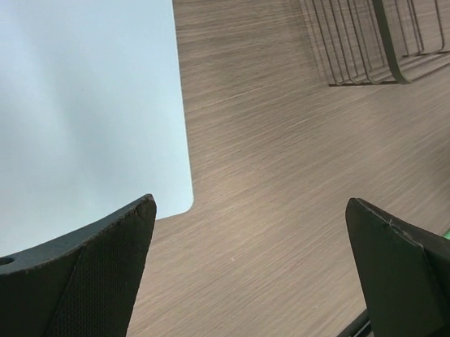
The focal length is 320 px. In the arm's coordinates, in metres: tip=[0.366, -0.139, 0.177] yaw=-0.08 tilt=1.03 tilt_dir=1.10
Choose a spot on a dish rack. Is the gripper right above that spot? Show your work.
Dish rack: at (385, 24)
Spot straight below the gripper: (162, 191)
Gap right in the picture ≈ 0.171 m
Gap up in the picture ≈ 0.151 m
Picture right, in the arm's axes = (cos(yaw), sin(yaw)) = (cos(-0.08), sin(-0.08)) = (0.997, -0.080)
Picture up, in the arm's axes = (-sin(yaw), cos(yaw)) = (0.080, 0.997)
Move = gap right × picture right + gap up × picture up = 0.171 × (0.997, -0.080) + 0.151 × (0.080, 0.997) = (0.183, 0.137) m
Goal = tip + move = (0.366, -0.139) + (0.183, 0.137) = (0.549, -0.002) m
Distance to move = √(0.183² + 0.137²) = 0.229 m
Lined up (within 0.02 m)? 0.229 ≥ 0.02, so no
